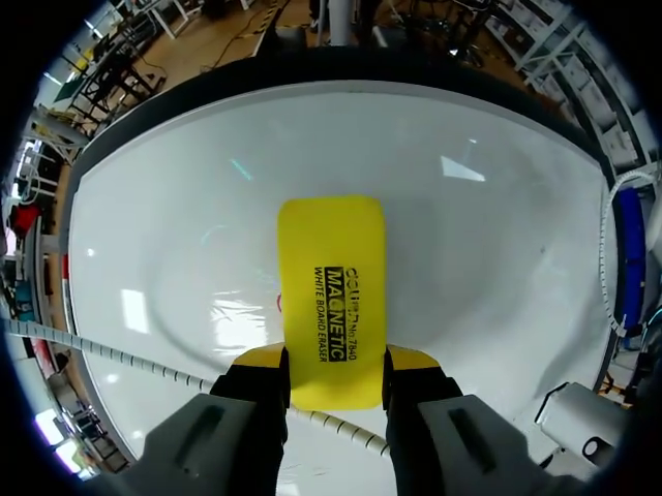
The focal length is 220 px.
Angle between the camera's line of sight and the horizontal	86°
